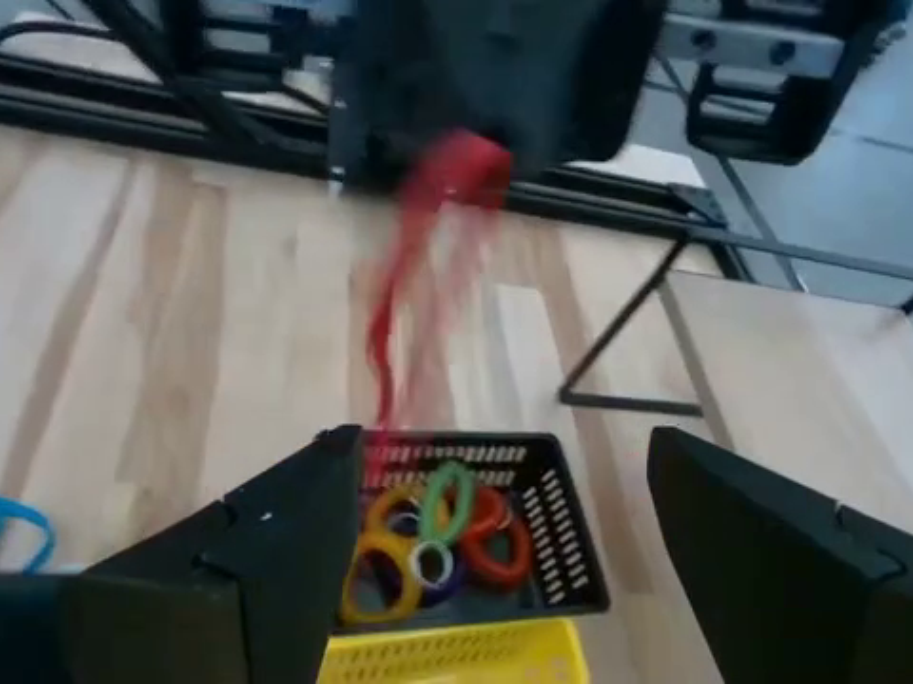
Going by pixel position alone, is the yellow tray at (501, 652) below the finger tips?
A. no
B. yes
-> B
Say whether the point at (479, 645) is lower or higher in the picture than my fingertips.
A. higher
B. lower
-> B
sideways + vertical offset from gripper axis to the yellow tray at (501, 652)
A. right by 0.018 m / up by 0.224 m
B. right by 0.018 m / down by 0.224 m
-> B
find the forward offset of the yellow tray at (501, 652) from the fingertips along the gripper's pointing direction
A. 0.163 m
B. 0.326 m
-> A
